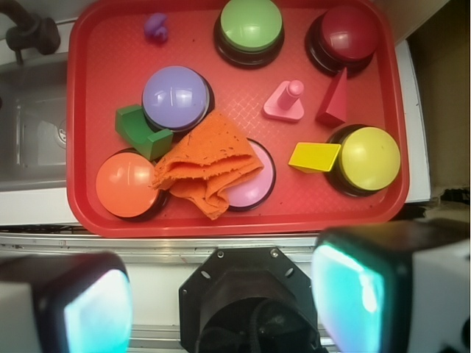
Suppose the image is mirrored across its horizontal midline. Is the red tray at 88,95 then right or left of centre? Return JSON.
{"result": "left"}
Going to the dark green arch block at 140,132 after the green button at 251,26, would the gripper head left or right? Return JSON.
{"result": "left"}
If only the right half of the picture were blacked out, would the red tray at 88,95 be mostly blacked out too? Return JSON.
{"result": "no"}
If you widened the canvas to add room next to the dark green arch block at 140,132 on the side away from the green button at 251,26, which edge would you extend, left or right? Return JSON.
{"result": "left"}
